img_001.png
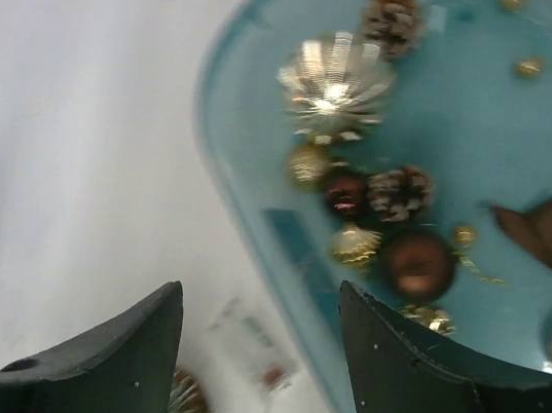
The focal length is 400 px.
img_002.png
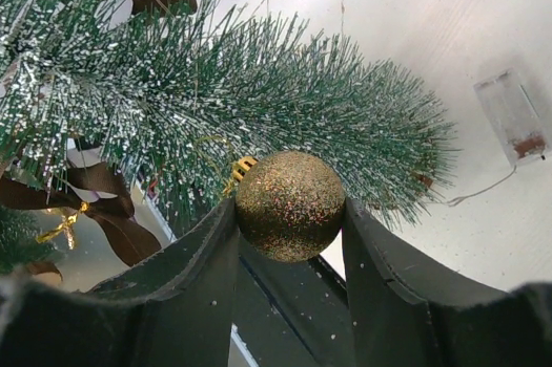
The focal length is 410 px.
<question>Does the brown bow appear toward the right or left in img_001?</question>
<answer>right</answer>
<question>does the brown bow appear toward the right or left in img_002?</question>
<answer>left</answer>
